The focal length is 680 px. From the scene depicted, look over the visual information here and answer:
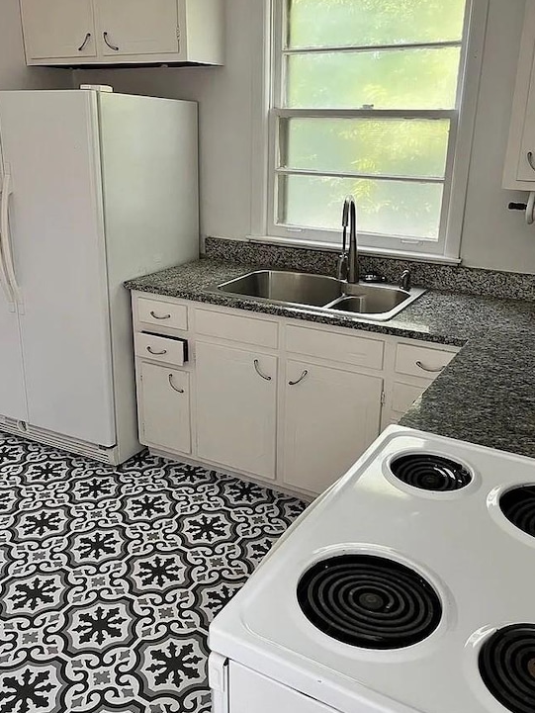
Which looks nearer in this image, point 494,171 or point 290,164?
point 494,171

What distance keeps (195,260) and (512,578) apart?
2.62 m

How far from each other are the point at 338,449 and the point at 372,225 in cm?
103

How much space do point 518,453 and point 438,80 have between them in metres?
1.89

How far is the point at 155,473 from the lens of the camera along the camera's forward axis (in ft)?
10.3

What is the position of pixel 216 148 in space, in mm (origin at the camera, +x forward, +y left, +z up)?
(3273, 251, 1013)

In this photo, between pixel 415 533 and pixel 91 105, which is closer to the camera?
pixel 415 533

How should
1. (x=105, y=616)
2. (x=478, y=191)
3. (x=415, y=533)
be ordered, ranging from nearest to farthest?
(x=415, y=533) < (x=105, y=616) < (x=478, y=191)

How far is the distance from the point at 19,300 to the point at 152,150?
921 millimetres

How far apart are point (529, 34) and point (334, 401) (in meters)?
1.43

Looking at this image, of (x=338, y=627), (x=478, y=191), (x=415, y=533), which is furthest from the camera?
(x=478, y=191)

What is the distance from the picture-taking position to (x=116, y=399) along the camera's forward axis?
3097mm

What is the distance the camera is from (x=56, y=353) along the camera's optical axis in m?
3.12

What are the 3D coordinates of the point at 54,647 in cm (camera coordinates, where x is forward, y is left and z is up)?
(214, 66, -91)

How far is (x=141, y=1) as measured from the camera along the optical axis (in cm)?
286

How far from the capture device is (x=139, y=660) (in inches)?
82.5

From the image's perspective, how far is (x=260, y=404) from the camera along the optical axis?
283cm

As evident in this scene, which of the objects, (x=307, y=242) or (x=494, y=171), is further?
(x=307, y=242)

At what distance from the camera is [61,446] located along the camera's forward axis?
10.9 feet

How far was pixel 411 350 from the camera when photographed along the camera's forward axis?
238 centimetres

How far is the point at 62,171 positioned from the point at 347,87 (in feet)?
4.18

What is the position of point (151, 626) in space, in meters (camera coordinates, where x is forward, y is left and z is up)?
(2.23, 0.38, -0.88)

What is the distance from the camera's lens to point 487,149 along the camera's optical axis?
2.66 metres
